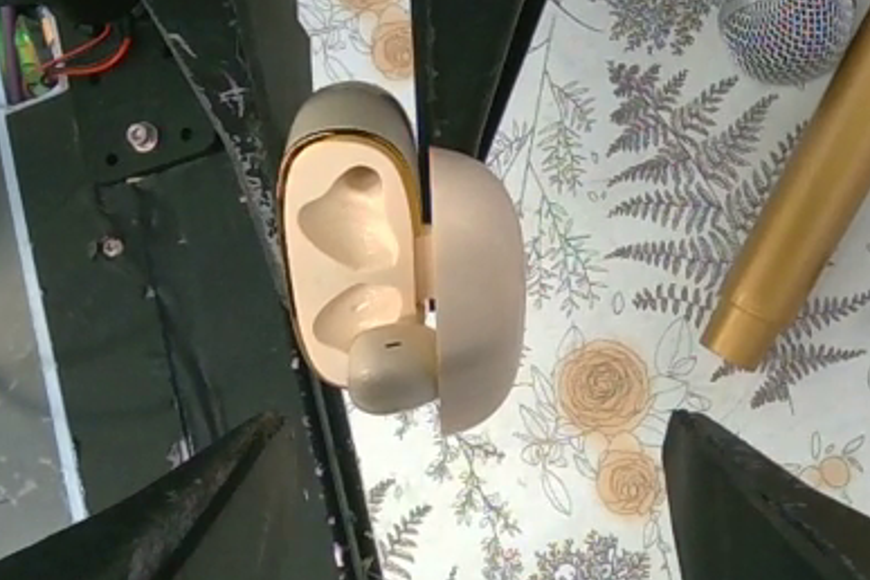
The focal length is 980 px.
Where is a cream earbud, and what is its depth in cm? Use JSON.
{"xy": [392, 385], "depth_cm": 15.7}
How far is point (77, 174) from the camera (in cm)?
46.7
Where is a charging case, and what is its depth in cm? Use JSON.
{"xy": [385, 270], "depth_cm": 16.3}
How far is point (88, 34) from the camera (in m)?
0.457
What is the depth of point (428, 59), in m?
0.153
